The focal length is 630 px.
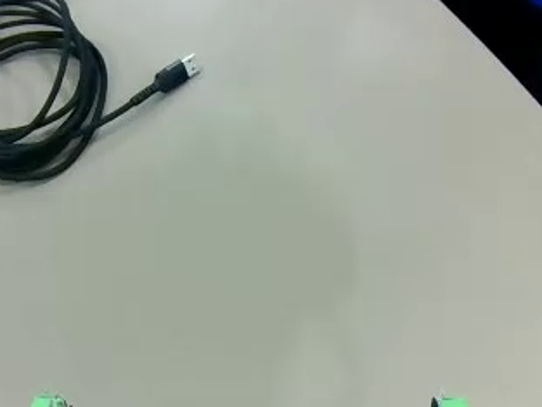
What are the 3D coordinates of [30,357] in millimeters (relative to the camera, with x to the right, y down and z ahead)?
(-125, 79, 302)

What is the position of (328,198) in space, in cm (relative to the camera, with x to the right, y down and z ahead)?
(3.5, -0.3, 37.8)

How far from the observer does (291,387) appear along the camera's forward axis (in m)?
0.316

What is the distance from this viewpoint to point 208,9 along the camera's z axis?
0.447 metres

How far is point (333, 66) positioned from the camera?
1.422 feet

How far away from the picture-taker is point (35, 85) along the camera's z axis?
39.1 cm

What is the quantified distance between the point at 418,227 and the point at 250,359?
134 millimetres

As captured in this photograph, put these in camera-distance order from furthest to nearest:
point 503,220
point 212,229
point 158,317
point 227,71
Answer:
point 227,71, point 503,220, point 212,229, point 158,317

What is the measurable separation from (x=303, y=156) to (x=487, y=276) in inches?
5.34

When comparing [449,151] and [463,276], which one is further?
[449,151]

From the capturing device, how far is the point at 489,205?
0.394 metres

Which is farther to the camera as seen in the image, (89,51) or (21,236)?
(89,51)

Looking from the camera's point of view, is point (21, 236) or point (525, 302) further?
point (525, 302)

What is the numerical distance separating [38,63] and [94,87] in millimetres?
53

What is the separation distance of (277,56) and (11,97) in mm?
184

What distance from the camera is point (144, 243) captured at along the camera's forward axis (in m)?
0.345

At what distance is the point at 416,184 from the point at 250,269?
0.408 feet

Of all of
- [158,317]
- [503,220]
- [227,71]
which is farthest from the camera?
[227,71]

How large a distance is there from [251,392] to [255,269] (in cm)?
7.0

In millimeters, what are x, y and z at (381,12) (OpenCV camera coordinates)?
(88, -150, 471)

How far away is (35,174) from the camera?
35.2cm

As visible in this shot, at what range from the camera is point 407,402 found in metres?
0.320

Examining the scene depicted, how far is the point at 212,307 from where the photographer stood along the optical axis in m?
0.332
